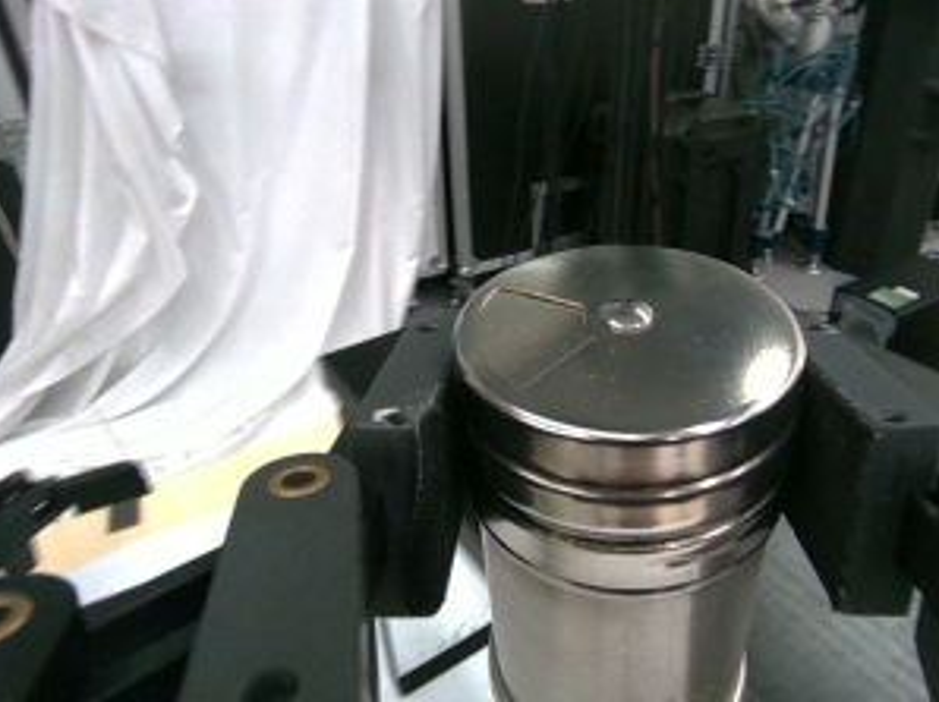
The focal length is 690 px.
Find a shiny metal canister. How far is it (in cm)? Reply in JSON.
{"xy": [631, 347], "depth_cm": 7.9}
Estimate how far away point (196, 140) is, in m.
1.540
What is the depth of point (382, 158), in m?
1.755
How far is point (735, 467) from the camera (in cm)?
7.2
